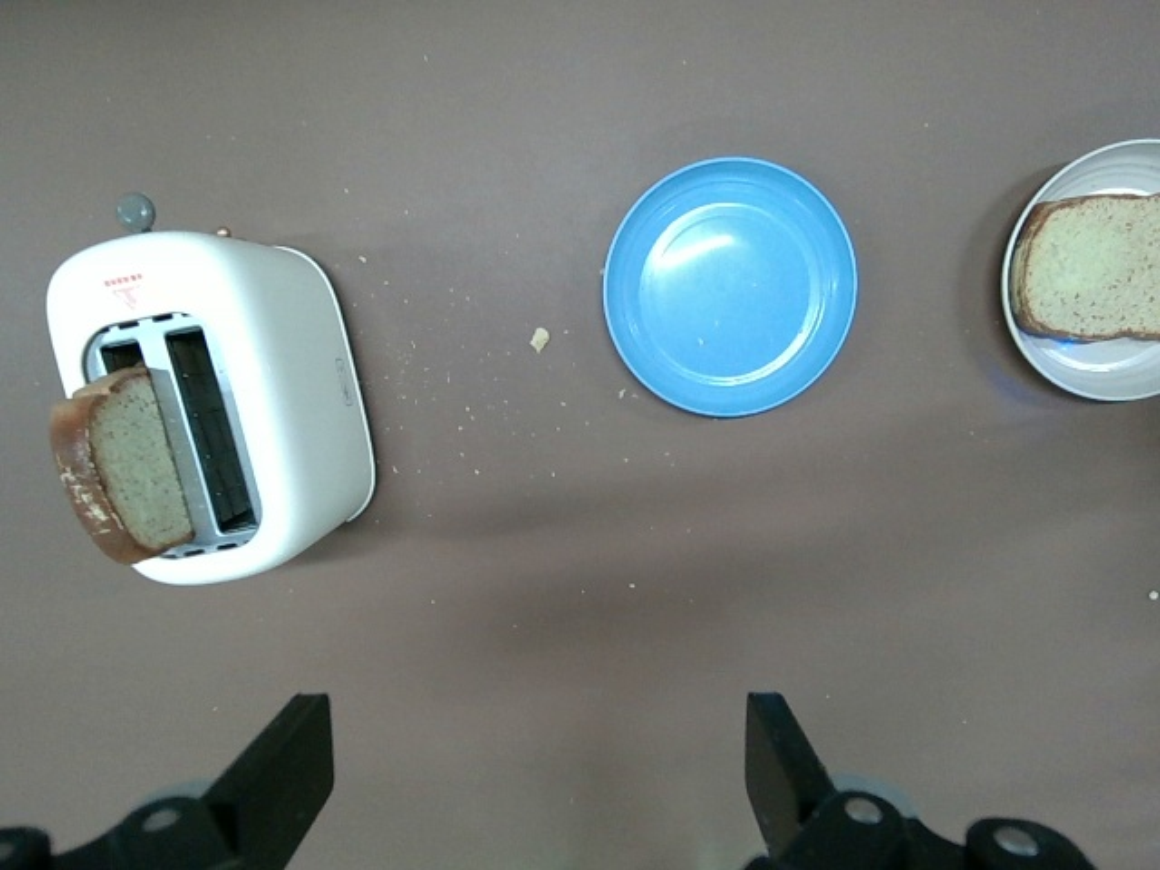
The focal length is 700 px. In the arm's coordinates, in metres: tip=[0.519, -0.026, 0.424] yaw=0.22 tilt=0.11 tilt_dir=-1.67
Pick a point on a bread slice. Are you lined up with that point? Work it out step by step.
Bread slice: at (111, 444)
Going straight down, the gripper lands at: (590, 418)
Gap right in the picture ≈ -0.257 m
Gap up in the picture ≈ 0.025 m (measured parallel to the ground, though from here the point appears below the landing spot)
Picture right, in the arm's axes = (cos(yaw), sin(yaw)) = (cos(0.22), sin(0.22)) = (0.976, 0.218)
Picture up, in the arm's axes = (-sin(yaw), cos(yaw)) = (-0.218, 0.976)
Move = gap right × picture right + gap up × picture up = -0.257 × (0.976, 0.218) + 0.025 × (-0.218, 0.976) = (-0.256, -0.032) m
Target = tip + move = (0.519, -0.026) + (-0.256, -0.032) = (0.263, -0.058) m
Distance to move = √((-0.256)² + (-0.032)²) = 0.258 m
Lined up (within 0.02 m)? 0.258 ≥ 0.02, so no
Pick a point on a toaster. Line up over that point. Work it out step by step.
Toaster: at (231, 321)
Going straight down, the gripper lands at: (590, 418)
Gap right in the picture ≈ -0.212 m
Gap up in the picture ≈ 0.089 m
Picture right, in the arm's axes = (cos(yaw), sin(yaw)) = (cos(0.22), sin(0.22)) = (0.976, 0.218)
Picture up, in the arm's axes = (-sin(yaw), cos(yaw)) = (-0.218, 0.976)
Move = gap right × picture right + gap up × picture up = -0.212 × (0.976, 0.218) + 0.089 × (-0.218, 0.976) = (-0.226, 0.041) m
Target = tip + move = (0.519, -0.026) + (-0.226, 0.041) = (0.293, 0.015) m
Distance to move = √((-0.226)² + 0.041²) = 0.230 m
Already lined up (within 0.02 m)? 0.230 ≥ 0.02, so no
